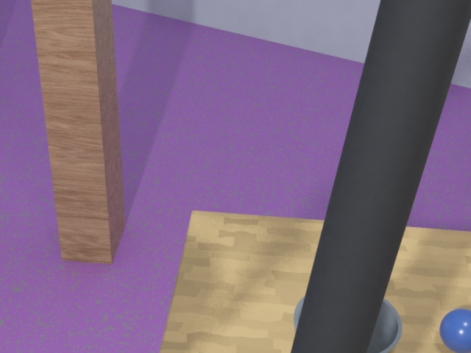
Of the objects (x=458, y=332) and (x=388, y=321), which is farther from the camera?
(x=458, y=332)

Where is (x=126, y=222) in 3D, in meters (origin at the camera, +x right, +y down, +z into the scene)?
(-0.317, 0.133, 2.425)

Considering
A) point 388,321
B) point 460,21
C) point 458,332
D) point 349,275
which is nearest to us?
point 460,21

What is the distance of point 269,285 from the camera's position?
0.821 metres

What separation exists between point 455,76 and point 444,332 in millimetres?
2580

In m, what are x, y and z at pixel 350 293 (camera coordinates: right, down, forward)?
(0.058, 0.059, 0.419)

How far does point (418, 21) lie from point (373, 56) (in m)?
0.028

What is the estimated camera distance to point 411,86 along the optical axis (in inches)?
14.39

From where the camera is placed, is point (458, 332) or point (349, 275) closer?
point (349, 275)

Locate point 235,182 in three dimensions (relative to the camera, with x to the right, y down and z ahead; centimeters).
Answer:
(-0.1, 1.7, 261.2)

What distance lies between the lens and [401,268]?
847 millimetres

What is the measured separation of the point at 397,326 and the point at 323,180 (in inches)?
79.19

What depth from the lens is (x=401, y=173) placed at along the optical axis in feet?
1.268

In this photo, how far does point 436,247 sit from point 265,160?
1.849 meters

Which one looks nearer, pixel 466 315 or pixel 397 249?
pixel 397 249

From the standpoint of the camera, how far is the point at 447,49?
36.0 cm

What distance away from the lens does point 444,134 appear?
2882 millimetres

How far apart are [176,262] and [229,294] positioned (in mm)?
1484

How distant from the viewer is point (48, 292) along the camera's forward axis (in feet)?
7.117

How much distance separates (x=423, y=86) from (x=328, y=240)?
0.095m

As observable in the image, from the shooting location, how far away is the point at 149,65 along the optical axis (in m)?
3.266

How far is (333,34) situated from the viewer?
3.332 meters

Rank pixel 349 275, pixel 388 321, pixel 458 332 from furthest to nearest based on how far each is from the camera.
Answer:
pixel 458 332 → pixel 388 321 → pixel 349 275
